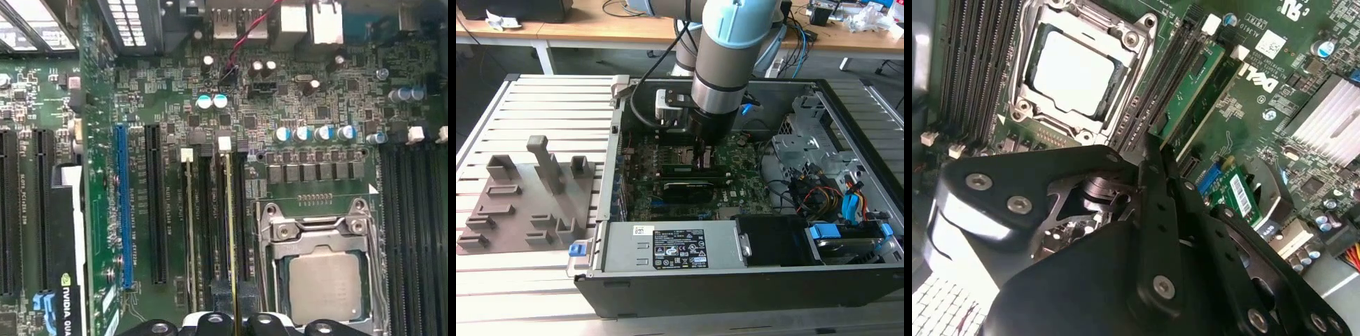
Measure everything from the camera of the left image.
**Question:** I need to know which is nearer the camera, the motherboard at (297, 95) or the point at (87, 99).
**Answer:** the point at (87, 99)

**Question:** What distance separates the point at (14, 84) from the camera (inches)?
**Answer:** 7.3 inches

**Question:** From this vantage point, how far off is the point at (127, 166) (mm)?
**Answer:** 193 millimeters

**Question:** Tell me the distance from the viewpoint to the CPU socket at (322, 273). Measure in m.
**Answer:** 0.200 meters

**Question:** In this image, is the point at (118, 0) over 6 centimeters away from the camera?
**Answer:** yes

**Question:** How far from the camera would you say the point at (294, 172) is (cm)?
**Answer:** 20.1 centimeters

